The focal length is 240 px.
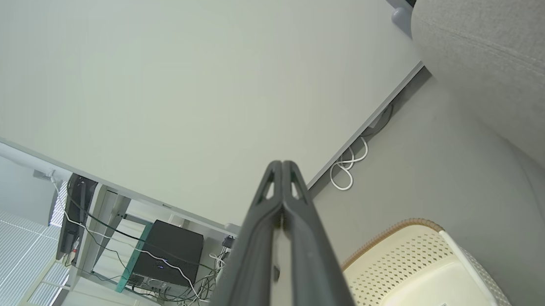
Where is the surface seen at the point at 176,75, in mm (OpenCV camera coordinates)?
(-269, -218, 686)

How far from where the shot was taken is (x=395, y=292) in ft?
1.649

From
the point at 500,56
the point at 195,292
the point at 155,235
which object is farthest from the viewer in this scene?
the point at 155,235

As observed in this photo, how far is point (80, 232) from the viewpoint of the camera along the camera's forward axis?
1099 millimetres

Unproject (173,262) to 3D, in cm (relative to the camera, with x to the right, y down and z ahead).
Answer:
(-77.1, 85.4, 187.1)

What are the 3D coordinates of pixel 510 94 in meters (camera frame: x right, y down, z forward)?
(0.226, -0.056, 0.209)

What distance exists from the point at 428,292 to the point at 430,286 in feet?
0.040

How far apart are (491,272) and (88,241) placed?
4.857ft

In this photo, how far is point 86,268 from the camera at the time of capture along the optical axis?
1.286m

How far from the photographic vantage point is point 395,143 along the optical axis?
2.390ft

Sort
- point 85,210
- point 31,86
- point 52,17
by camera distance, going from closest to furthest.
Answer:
point 52,17 → point 31,86 → point 85,210

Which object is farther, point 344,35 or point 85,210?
point 85,210

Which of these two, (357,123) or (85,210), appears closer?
(357,123)

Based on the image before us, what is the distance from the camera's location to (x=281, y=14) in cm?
60.8

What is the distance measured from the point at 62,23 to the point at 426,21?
813 millimetres

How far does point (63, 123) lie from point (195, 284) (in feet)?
5.142

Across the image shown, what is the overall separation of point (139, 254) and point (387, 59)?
75.05 inches

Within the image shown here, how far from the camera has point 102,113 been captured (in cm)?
74.2

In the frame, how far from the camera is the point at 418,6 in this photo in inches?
14.04

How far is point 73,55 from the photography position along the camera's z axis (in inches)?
25.46

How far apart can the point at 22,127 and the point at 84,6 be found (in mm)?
467

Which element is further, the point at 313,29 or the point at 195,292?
the point at 195,292

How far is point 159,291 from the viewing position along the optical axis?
1.790 metres
